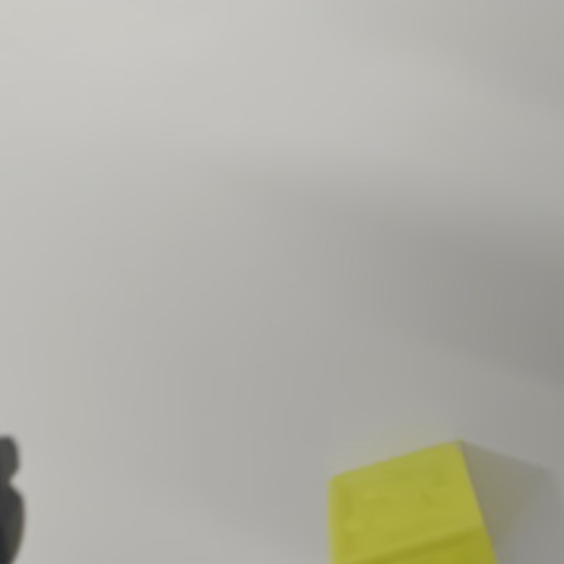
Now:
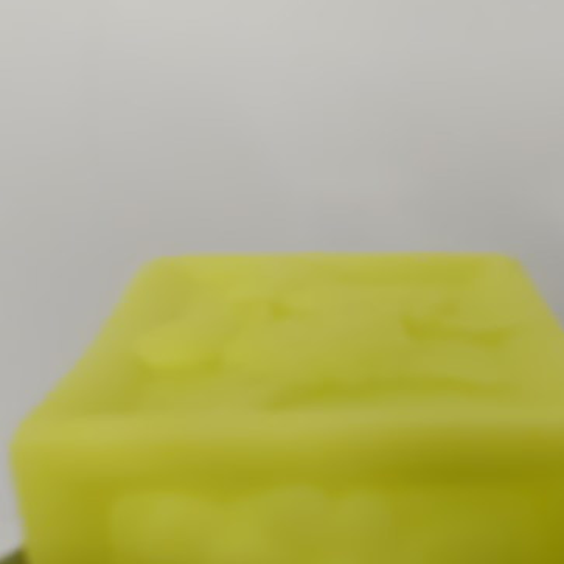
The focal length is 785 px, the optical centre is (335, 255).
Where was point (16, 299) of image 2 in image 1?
out of view
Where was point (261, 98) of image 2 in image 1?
[337, 452]
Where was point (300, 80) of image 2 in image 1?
[361, 431]
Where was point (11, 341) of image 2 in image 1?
out of view
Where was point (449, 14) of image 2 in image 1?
[457, 356]
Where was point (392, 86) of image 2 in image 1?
[431, 415]
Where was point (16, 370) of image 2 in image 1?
out of view
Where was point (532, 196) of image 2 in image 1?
out of view
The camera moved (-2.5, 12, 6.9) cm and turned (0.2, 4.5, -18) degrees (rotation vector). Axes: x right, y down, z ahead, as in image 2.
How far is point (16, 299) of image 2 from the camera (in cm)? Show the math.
Same point in image 1: out of view, so can't triangulate
Depth by eye ≈ 26.0 cm
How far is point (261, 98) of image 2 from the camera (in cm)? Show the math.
Same point in image 1: (337, 452)
Lens distortion: small
Corrected for the turn = (337, 452) rotated by (-0.2, -4.5, 18) degrees = (214, 437)
Disparity in y = 437 − 98 = 339 px
Pixels from centre = 437 − 255 = 182 px
Depth = (focal length × move down − pixels from centre × move ahead) ÷ disparity = (785 × 12 − 182 × 6.9) ÷ 339 = (9420 − 1255.8) ÷ 339 = 8164.2 ÷ 339 = 24.1 cm
